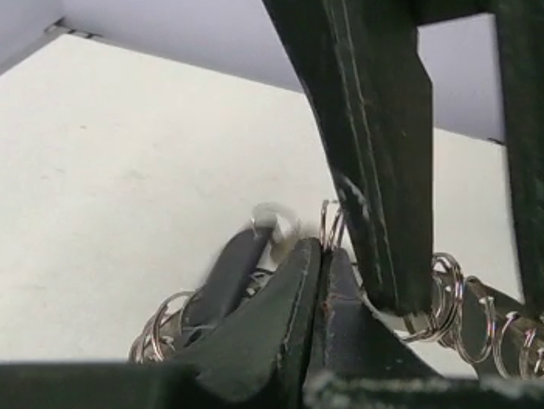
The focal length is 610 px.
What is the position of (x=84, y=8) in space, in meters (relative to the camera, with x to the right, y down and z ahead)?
(-0.273, -0.288, 0.918)

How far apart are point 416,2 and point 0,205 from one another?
584mm

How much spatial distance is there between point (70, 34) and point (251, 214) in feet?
1.466

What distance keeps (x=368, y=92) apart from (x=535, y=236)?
34 millimetres

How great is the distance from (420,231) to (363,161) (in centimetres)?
1.7

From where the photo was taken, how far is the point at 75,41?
876mm

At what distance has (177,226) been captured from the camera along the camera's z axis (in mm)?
610

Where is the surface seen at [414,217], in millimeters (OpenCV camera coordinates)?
(24, 2, 101)

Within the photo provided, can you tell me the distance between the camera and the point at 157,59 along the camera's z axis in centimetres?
84.8

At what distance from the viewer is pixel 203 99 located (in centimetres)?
77.7

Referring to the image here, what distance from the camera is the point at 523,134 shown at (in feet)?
0.277

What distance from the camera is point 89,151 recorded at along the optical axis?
2.269 feet

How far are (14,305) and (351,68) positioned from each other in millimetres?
505

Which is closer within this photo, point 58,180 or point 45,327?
point 45,327

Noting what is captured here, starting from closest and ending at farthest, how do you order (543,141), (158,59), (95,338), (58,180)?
1. (543,141)
2. (95,338)
3. (58,180)
4. (158,59)

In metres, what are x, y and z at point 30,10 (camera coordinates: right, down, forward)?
(-0.333, -0.270, 0.876)

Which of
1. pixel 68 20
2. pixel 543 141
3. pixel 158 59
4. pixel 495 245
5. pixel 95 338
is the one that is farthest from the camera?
pixel 68 20

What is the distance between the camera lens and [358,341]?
3.43 inches

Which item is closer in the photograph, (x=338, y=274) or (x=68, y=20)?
(x=338, y=274)

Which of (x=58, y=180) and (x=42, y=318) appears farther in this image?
(x=58, y=180)

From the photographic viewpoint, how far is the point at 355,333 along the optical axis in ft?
0.295

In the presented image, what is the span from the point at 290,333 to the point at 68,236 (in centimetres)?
54.0

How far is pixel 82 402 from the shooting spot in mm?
34
